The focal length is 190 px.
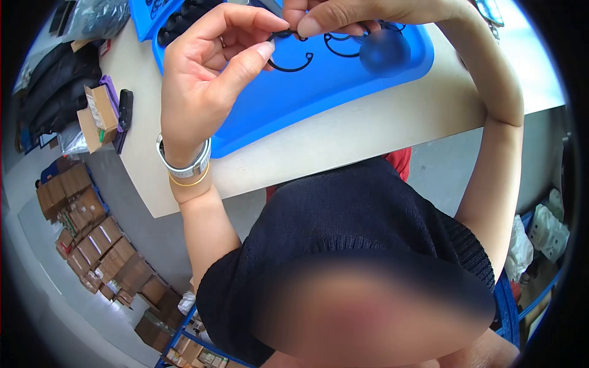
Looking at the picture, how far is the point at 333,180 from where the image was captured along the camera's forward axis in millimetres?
263

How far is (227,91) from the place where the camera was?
0.337 feet

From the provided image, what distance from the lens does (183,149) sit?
0.13 metres

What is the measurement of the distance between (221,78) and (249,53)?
25mm

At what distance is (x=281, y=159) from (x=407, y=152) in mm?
310

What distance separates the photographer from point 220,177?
35.5 centimetres

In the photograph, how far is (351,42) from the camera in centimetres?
18.3

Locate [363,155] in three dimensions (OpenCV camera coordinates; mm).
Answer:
(111, -35, 260)

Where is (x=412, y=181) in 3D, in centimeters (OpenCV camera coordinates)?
(74.5, 1.4, 94.8)

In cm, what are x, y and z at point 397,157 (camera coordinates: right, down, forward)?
(25.7, -5.2, 38.7)

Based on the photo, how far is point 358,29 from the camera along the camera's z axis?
93 mm

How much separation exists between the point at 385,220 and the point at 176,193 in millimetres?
311

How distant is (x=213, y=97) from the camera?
102 millimetres

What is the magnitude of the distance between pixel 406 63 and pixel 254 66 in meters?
0.19

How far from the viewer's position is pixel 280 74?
0.697 ft

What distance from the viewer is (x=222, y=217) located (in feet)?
0.96
